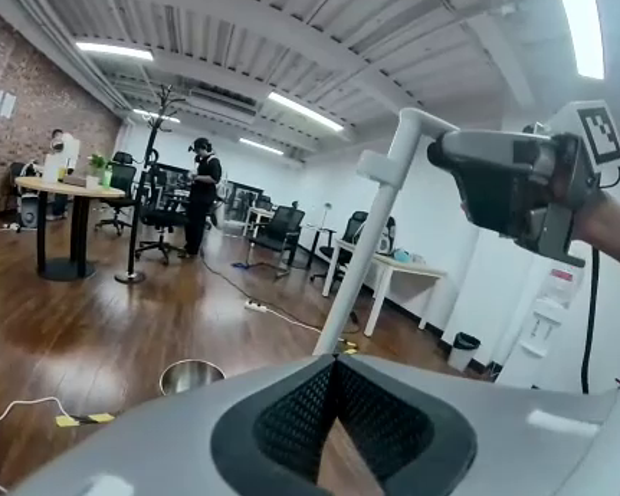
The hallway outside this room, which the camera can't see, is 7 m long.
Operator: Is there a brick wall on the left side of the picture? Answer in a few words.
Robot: Yes, there is.
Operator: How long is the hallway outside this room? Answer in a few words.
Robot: 7 m long
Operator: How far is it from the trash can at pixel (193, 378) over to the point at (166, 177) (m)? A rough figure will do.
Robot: 6.0
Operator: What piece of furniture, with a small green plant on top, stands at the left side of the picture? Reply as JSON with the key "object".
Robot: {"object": "table"}
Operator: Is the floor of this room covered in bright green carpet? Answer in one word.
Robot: No
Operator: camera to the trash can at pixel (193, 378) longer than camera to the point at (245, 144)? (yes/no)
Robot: No
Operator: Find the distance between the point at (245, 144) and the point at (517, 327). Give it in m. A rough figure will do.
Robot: 6.5
